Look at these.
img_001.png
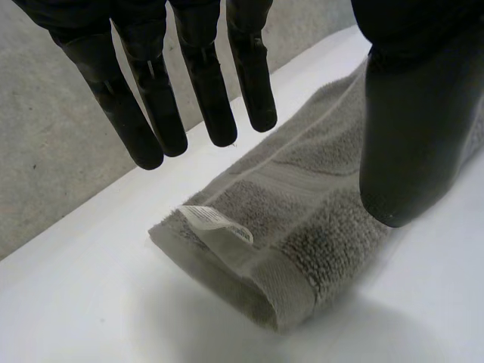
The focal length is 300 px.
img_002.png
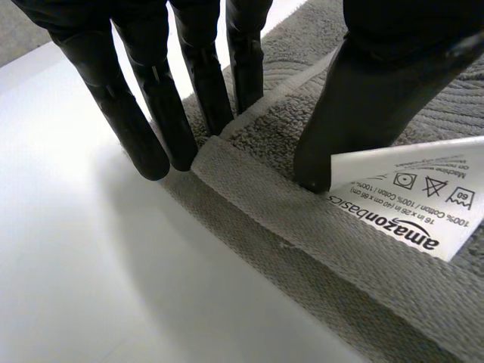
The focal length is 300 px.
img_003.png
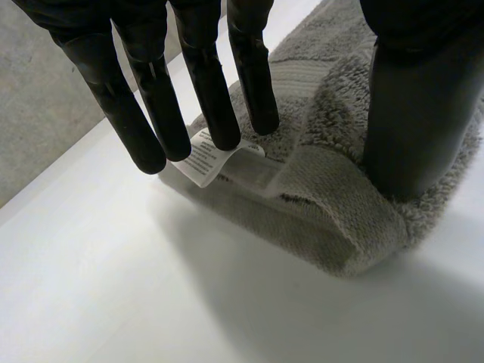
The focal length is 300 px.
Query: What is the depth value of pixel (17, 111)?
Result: ~532 millimetres
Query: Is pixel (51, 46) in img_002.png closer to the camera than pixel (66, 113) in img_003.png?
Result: yes
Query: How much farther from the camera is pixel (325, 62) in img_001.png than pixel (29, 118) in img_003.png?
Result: 148 millimetres
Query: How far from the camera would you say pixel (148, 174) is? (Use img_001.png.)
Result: ~541 millimetres
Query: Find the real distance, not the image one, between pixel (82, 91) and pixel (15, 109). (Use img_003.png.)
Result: ~117 millimetres
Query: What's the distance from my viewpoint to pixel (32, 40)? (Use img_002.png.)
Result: ~470 millimetres
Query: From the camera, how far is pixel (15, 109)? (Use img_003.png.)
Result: ~530 millimetres
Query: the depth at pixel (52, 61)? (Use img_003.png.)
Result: ~538 millimetres
